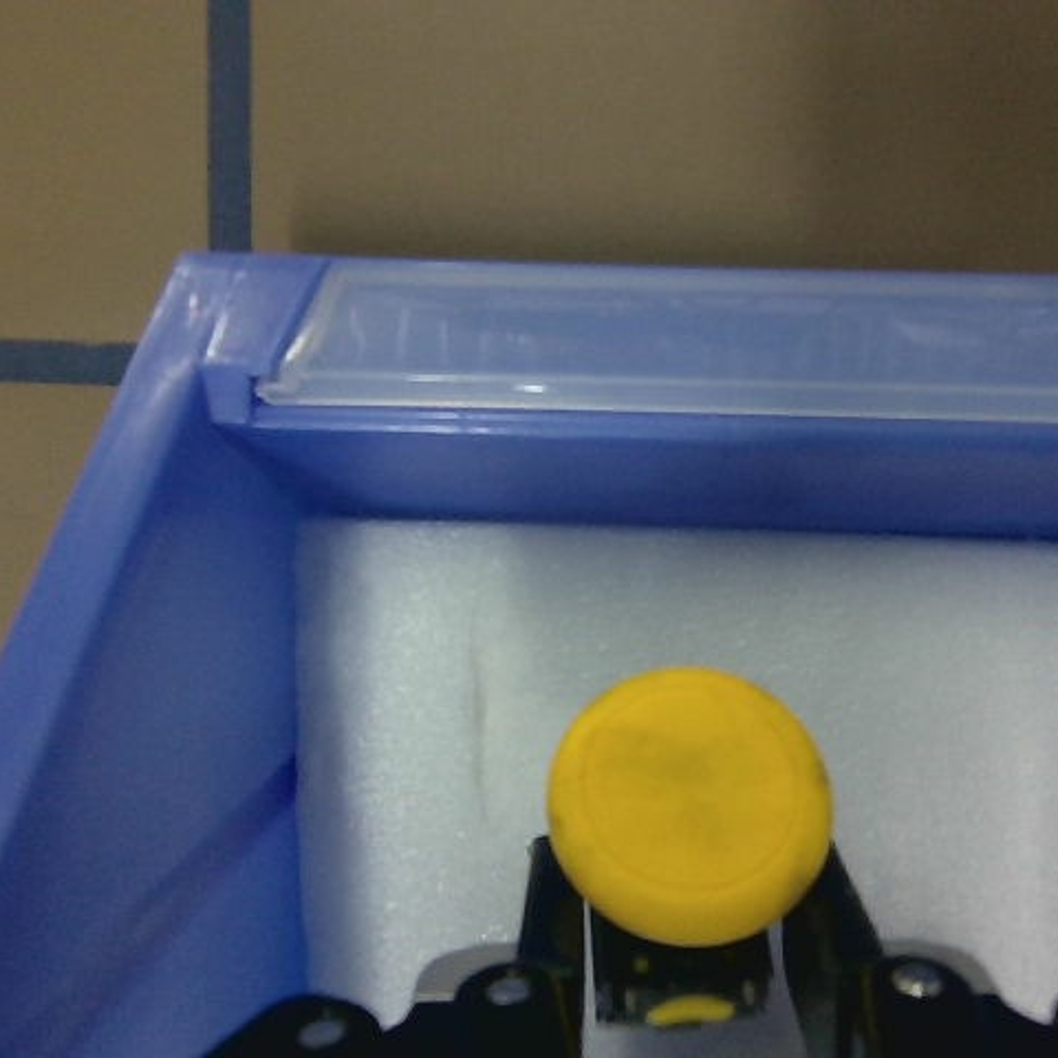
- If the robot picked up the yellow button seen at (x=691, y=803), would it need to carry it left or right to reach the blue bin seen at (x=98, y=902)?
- Left.
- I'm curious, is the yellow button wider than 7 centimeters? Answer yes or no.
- No.
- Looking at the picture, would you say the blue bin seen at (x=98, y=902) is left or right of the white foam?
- Left.
